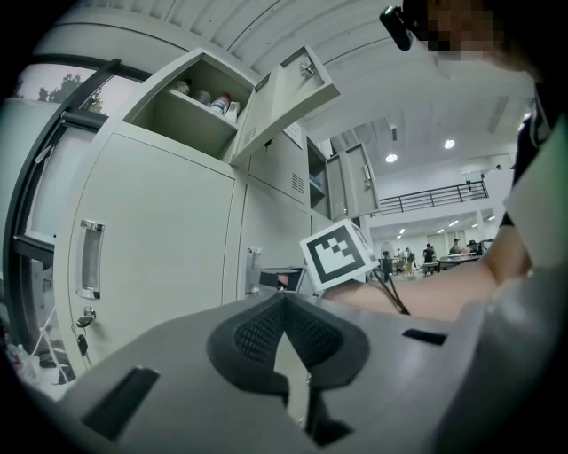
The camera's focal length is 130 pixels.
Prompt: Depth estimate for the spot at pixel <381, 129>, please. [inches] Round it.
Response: 131

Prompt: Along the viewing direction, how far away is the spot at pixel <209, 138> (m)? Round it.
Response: 0.39

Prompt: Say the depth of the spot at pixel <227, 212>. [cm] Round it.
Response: 26

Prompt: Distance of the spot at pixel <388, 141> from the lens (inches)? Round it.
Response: 144

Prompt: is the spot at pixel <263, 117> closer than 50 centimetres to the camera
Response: yes

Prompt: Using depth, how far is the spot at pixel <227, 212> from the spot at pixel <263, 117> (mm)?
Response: 210

